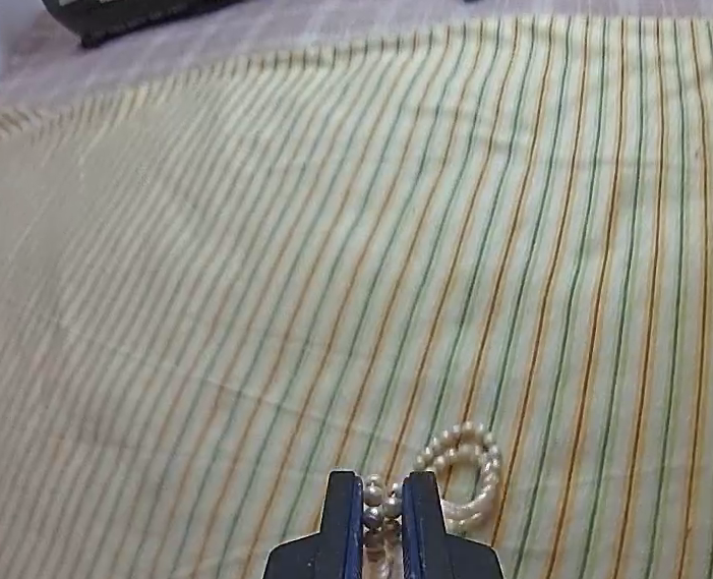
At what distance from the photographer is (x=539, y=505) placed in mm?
169

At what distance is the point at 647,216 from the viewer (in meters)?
0.214

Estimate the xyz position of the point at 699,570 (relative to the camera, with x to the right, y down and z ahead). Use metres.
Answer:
(0.095, 0.077, 0.142)

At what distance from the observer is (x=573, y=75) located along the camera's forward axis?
0.270 m

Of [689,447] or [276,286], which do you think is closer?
[689,447]

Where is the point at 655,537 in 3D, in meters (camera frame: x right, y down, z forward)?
(0.084, 0.069, 0.152)

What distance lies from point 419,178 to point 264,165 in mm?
82

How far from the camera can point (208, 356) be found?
243 mm

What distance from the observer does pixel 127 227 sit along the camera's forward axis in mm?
309

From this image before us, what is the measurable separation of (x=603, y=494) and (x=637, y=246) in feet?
0.297

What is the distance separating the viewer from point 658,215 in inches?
8.38

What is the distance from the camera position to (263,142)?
1.021ft

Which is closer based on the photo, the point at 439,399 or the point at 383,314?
the point at 439,399

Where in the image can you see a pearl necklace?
[462, 453]

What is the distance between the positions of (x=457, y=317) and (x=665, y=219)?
8.7 centimetres

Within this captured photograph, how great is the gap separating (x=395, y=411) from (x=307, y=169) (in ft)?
0.437

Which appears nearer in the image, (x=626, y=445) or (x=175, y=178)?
(x=626, y=445)

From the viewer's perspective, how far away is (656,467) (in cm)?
16.3
